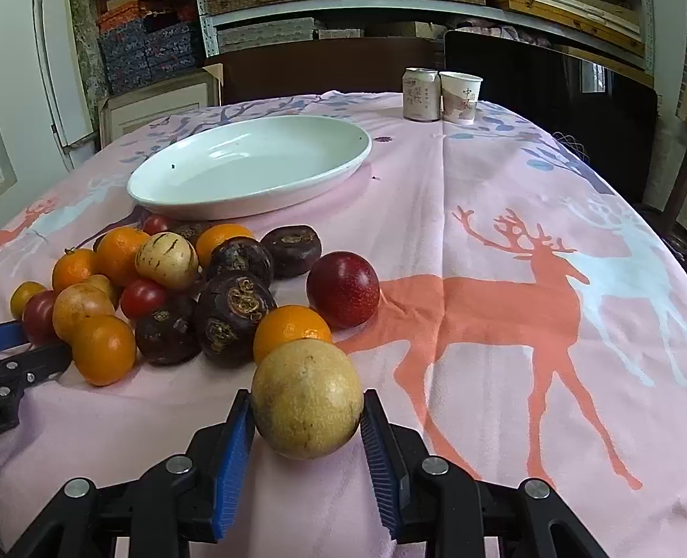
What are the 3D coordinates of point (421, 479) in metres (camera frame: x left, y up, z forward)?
(-0.019, -0.045, 0.069)

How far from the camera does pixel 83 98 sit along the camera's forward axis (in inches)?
45.35

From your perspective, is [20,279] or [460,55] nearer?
[20,279]

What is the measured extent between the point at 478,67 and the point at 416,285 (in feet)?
3.96

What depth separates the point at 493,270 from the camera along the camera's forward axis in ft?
0.72

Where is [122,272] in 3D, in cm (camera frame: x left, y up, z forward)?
(14.6, 0.7, 19.9)

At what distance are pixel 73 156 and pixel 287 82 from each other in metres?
1.03

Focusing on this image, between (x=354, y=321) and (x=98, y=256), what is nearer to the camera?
(x=354, y=321)

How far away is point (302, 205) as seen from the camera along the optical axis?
29.8 cm

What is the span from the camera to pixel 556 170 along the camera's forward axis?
1.156 feet

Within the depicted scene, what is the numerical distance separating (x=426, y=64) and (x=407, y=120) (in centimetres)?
82.5

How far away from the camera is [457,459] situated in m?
0.12

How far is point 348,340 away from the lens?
0.18 meters

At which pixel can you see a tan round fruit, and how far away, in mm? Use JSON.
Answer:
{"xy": [307, 399], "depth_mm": 93}

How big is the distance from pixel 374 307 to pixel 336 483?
0.09 m

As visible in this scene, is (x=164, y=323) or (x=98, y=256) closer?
(x=164, y=323)

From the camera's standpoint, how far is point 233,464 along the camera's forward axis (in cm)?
7.6

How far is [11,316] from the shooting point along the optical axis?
19.6 centimetres
